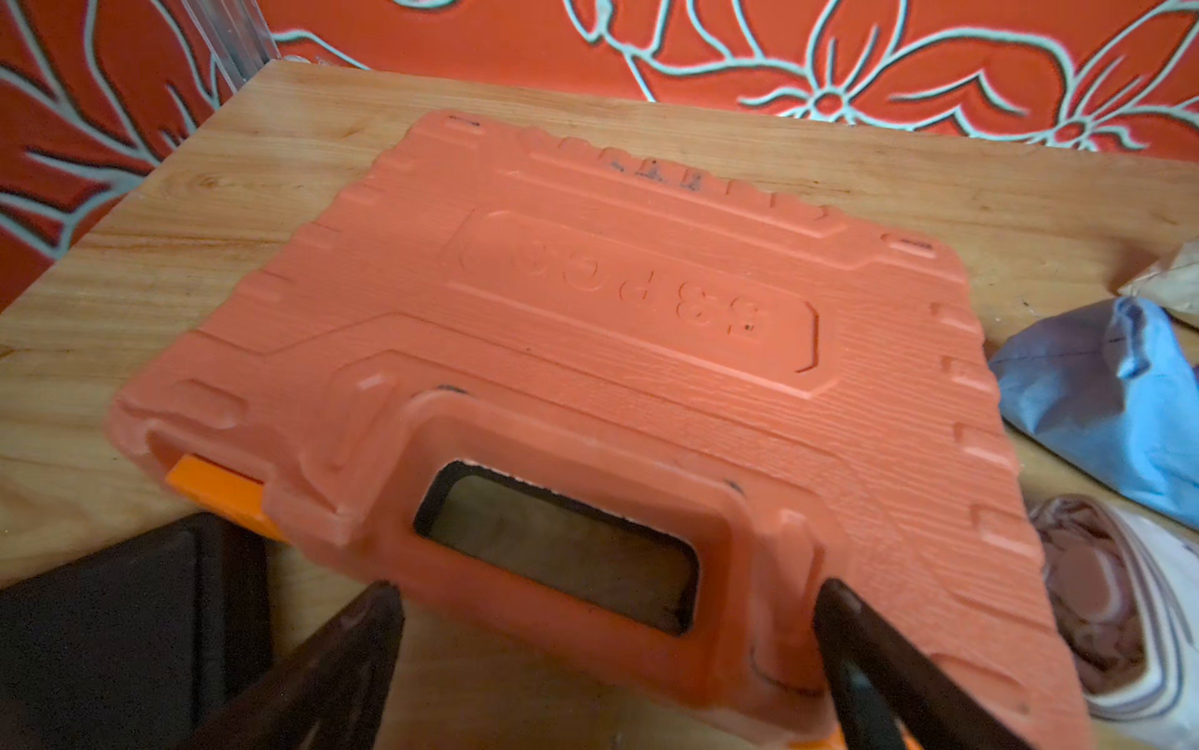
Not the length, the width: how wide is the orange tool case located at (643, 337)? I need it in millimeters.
255 mm.

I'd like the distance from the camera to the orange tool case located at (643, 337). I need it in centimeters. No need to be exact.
14 cm.

